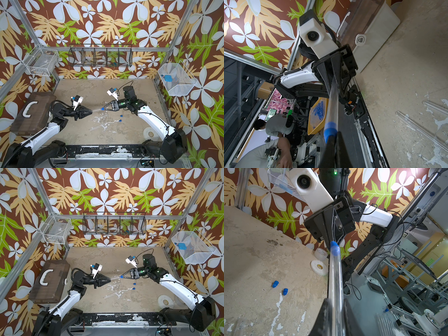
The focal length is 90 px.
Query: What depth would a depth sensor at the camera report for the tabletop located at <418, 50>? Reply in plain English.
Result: The tabletop located at <418, 50> has a depth from the camera of 34.0 cm.
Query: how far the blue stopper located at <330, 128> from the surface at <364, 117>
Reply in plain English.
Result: The surface at <364, 117> lies at a distance from the blue stopper located at <330, 128> of about 39.7 cm.
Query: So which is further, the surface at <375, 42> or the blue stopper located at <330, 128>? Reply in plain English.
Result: Between the surface at <375, 42> and the blue stopper located at <330, 128>, the more distant from the lens is the surface at <375, 42>.
